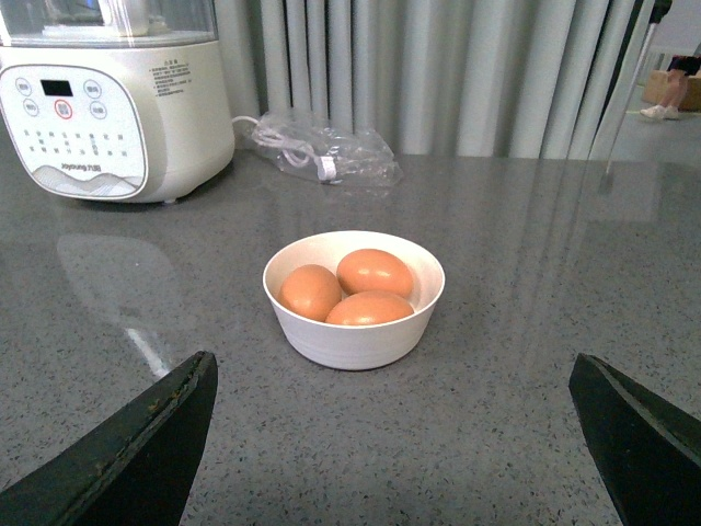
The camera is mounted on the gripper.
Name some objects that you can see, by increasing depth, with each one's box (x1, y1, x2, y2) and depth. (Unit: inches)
- white bowl: [263, 231, 445, 370], 9.8 in
- brown egg: [325, 290, 414, 325], 10.1 in
- brown egg: [277, 264, 342, 322], 10.9 in
- brown egg: [336, 249, 414, 298], 12.0 in
- white kitchen appliance: [0, 0, 234, 203], 15.9 in
- clear plastic bag: [239, 108, 403, 187], 23.9 in
- white cable: [232, 116, 336, 182], 24.1 in
- white curtain: [216, 0, 654, 159], 24.4 in

